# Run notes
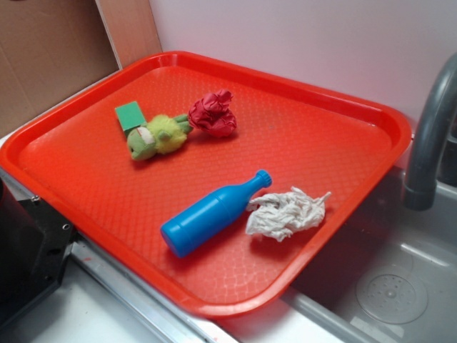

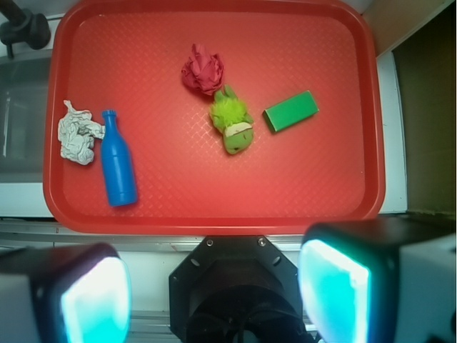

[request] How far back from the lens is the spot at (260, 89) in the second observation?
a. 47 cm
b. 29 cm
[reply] b
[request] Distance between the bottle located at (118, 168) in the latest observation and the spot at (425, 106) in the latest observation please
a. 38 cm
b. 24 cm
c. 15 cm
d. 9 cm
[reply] a
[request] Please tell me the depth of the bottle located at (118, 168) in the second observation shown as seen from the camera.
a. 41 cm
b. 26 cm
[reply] b
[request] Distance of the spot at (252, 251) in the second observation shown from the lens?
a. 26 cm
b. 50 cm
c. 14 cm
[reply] a
